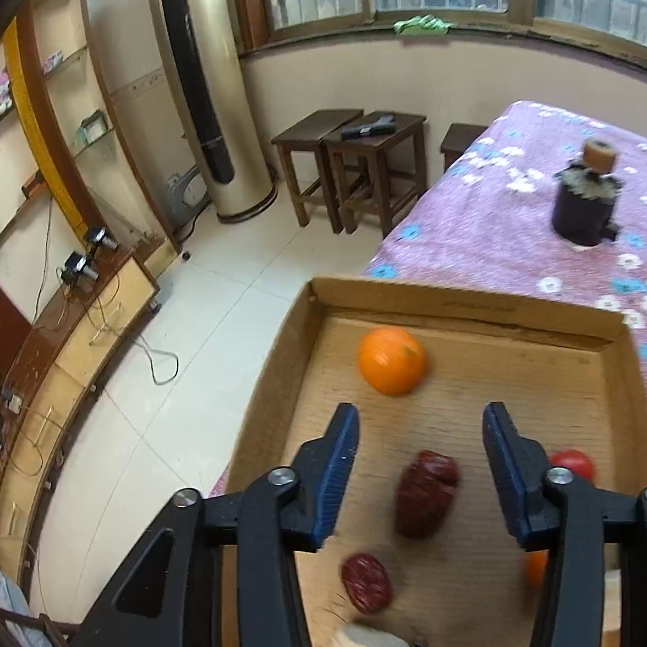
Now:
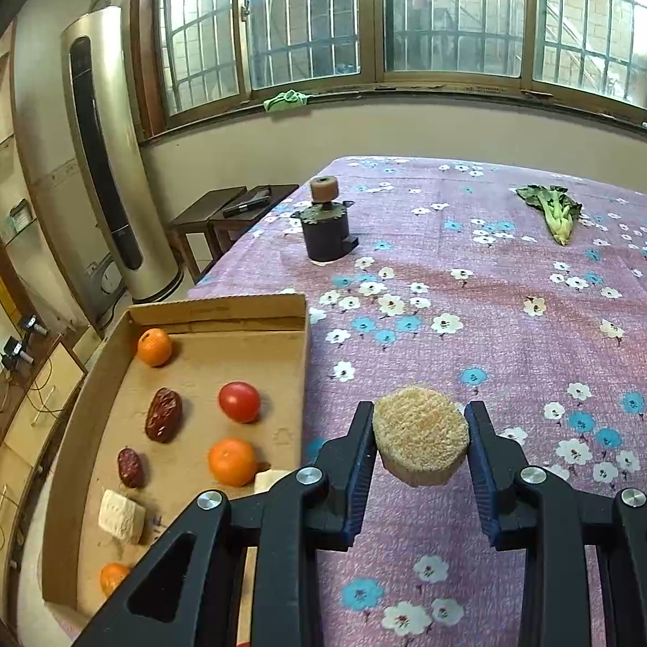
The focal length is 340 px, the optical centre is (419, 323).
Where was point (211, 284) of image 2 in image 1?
[429, 245]
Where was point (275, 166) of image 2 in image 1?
[403, 93]
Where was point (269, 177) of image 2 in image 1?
[394, 103]
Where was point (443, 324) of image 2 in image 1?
out of view
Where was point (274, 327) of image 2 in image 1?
[564, 343]
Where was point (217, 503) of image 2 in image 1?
on the gripper
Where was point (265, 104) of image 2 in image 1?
[396, 26]
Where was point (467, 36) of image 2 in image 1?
out of view
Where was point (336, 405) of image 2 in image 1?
out of view
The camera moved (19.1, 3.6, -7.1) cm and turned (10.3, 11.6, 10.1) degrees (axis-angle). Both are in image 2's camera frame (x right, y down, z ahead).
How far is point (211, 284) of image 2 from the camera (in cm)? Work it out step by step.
In image 1: (429, 245)
Lens distortion: too large to triangulate
Depth: about 34.5 cm
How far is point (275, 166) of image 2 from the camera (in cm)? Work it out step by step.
In image 1: (403, 93)
Lens distortion: too large to triangulate
Depth: about 133.7 cm
